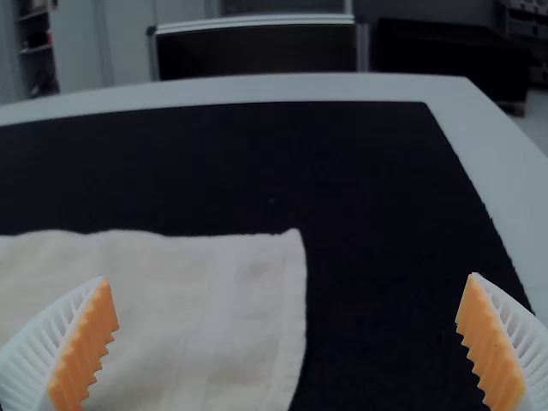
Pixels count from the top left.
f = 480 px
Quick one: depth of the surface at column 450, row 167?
Approx. 60.2 centimeters.
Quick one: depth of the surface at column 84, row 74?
Approx. 346.3 centimeters.
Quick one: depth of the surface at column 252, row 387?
Approx. 31.0 centimeters.
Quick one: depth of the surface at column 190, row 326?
Approx. 36.7 centimeters.
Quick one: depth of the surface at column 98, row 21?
Approx. 340.2 centimeters.
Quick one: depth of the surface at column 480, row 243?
Approx. 45.0 centimeters.
